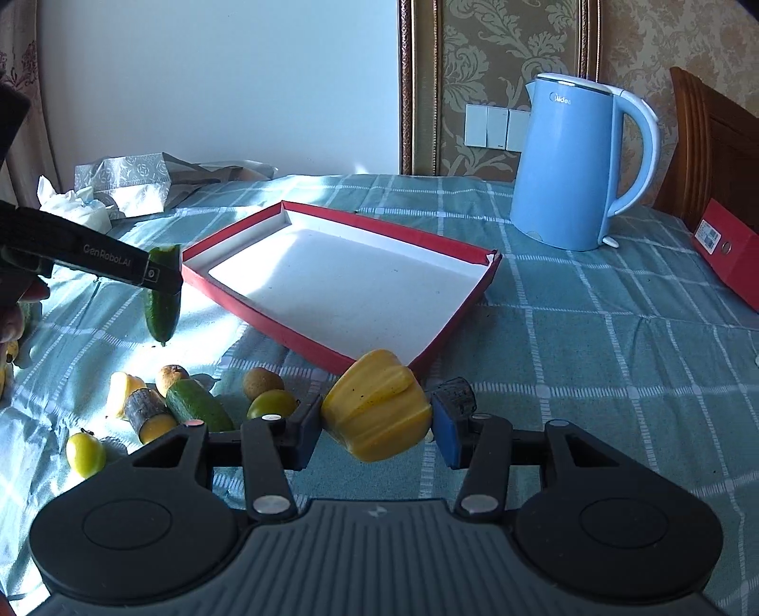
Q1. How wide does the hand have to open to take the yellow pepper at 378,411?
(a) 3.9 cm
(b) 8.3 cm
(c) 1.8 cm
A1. (a) 3.9 cm

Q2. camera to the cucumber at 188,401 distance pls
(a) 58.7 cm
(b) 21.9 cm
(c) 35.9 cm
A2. (b) 21.9 cm

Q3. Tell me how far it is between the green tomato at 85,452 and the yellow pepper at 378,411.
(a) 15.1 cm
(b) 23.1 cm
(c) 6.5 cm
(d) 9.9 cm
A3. (b) 23.1 cm

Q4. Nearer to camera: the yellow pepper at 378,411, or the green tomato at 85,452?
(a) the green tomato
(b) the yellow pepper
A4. (b) the yellow pepper

